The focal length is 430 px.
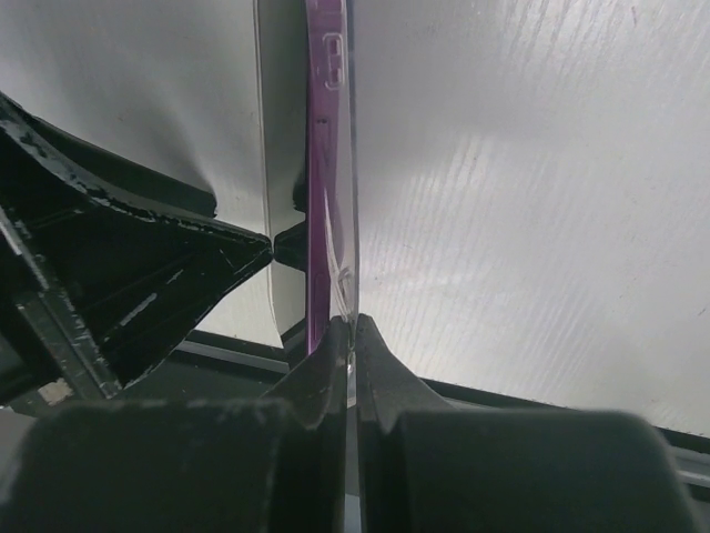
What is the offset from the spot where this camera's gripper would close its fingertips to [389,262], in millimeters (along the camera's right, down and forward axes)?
(19, -20, 66)

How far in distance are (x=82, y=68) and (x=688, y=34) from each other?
226 mm

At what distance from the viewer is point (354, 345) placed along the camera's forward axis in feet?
0.369

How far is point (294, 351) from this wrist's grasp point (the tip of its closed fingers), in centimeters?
13.1

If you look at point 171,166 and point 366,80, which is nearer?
point 366,80

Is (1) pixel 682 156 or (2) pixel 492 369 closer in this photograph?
(1) pixel 682 156

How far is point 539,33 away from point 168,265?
14.9 centimetres

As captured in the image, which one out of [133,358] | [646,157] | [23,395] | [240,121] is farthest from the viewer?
[240,121]

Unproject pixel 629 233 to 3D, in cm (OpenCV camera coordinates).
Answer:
(11.7, -1.5, 18.3)

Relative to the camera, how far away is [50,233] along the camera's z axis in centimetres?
11.6

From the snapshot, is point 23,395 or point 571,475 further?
point 23,395

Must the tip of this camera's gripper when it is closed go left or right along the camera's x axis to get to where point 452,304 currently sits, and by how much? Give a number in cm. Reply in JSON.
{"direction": "right", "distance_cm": 5.2}

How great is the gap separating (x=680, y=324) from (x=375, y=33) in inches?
7.64

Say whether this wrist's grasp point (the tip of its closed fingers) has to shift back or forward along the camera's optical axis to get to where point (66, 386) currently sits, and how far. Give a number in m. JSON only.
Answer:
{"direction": "back", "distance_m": 0.023}

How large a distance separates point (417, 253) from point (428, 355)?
73 millimetres

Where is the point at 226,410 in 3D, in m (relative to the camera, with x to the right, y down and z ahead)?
(-0.010, 0.011, 0.034)

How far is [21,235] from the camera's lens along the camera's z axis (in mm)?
109

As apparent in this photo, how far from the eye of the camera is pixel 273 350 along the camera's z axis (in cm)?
27.4

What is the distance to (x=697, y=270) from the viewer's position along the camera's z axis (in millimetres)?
187

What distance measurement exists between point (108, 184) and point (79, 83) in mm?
93

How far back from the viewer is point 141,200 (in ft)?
0.459

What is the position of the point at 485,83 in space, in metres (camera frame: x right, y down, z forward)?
(0.048, -0.067, 0.157)

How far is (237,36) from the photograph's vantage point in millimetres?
164

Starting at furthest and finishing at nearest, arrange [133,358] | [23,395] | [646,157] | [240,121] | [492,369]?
1. [492,369]
2. [240,121]
3. [646,157]
4. [133,358]
5. [23,395]

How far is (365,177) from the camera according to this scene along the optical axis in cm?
19.0

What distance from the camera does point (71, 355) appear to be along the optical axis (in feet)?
0.413
